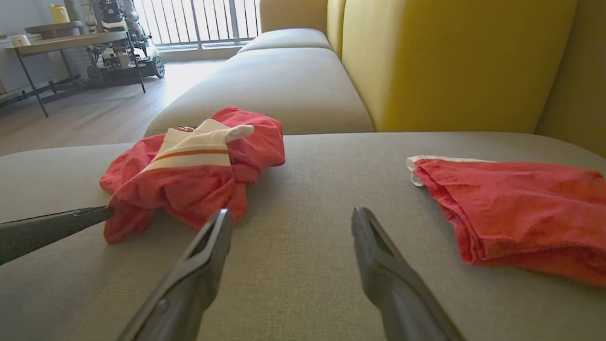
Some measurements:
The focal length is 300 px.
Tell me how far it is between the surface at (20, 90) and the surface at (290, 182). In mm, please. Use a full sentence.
The distance separating the surface at (20, 90) and the surface at (290, 182) is roughly 2962 mm.
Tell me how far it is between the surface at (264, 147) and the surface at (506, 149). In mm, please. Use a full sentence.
The distance separating the surface at (264, 147) and the surface at (506, 149) is roughly 359 mm.
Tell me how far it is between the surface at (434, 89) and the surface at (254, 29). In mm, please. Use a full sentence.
The distance separating the surface at (434, 89) and the surface at (254, 29) is roughly 3787 mm.
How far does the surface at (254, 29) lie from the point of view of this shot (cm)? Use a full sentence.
The surface at (254, 29) appears at a camera distance of 387.8 cm.
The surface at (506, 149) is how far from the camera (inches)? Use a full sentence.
The camera sees the surface at (506, 149) at a depth of 17.6 in.
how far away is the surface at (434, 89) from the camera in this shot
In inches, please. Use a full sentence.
The camera sees the surface at (434, 89) at a depth of 23.8 in.
